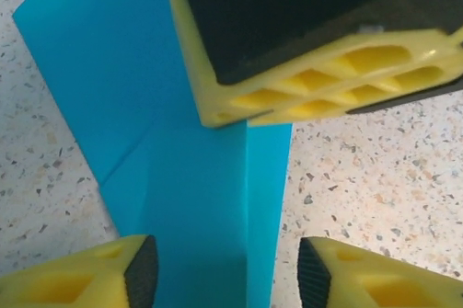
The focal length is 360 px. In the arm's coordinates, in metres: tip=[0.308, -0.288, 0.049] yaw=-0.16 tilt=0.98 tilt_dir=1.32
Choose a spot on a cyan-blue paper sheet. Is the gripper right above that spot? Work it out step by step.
Cyan-blue paper sheet: at (98, 76)
Spot straight below the gripper: (220, 262)
Offset right in the picture ≈ -0.051 m
Offset up in the picture ≈ 0.074 m
Picture right, in the arm's axes = (cos(yaw), sin(yaw)) = (cos(-0.16), sin(-0.16)) = (0.987, -0.159)
Picture up, in the arm's axes = (-sin(yaw), cos(yaw)) = (0.159, 0.987)
Move = offset right × picture right + offset up × picture up = -0.051 × (0.987, -0.159) + 0.074 × (0.159, 0.987) = (-0.039, 0.081) m
Target = tip + move = (0.308, -0.288) + (-0.039, 0.081) = (0.269, -0.207) m
Length of the move = √((-0.039)² + 0.081²) = 0.090 m
Lined up (within 0.02 m)? 0.090 ≥ 0.02, so no
